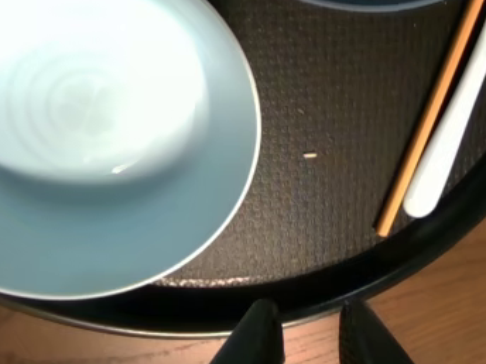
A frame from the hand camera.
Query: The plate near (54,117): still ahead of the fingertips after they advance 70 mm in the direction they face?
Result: Yep.
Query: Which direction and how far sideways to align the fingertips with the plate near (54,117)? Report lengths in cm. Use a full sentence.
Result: For the fingers to line up with the plate near (54,117), the hand should shift 10.1 cm left.
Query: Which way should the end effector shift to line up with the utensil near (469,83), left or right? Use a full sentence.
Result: The utensil near (469,83) lies to the gripper's right.
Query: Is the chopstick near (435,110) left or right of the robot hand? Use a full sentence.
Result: In this image, the chopstick near (435,110) sits on the gripper's right.
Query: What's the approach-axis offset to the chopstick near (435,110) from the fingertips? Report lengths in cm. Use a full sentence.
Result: The gripper's remaining advance to be level with the chopstick near (435,110) is 15.4 cm.
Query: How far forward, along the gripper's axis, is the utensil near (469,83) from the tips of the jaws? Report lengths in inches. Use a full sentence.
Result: Projected onto the approach axis, the distance from the fingertips to the utensil near (469,83) comes to 6.3 in.
